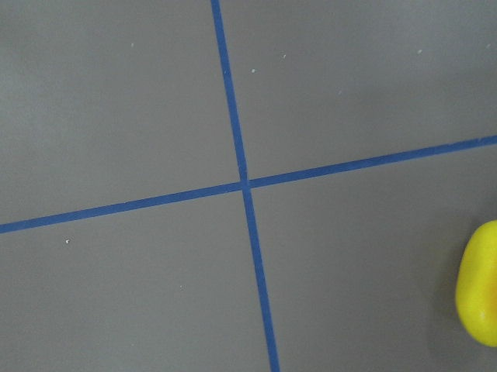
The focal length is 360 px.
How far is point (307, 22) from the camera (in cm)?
41.9
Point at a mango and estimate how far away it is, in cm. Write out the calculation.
Location: (477, 278)
Endpoints: (476, 231), (476, 339)
Size in the image = 339 − 231 = 108 px
True size ≈ 10.6 cm
Distance = focal length × true size ÷ size in the image = 360 × 10.6 ÷ 108 = 35.3 cm
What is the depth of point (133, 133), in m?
0.42
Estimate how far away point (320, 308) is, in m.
0.40
